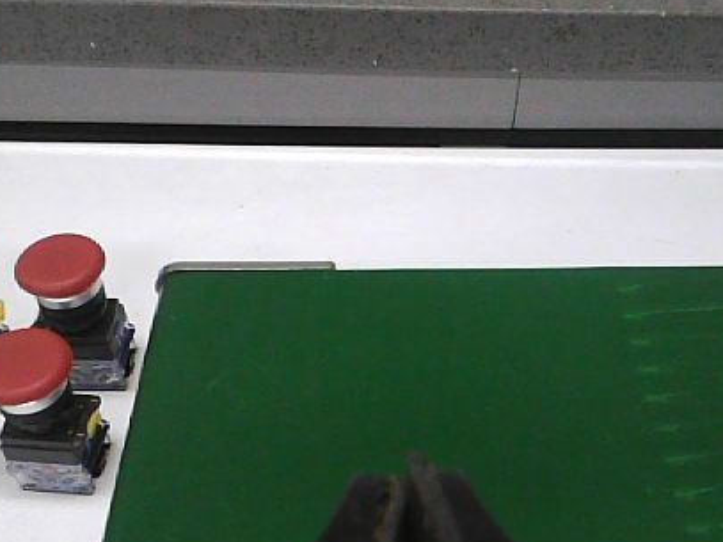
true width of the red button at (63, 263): 3.7 cm
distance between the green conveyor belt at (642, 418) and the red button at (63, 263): 25.3 cm
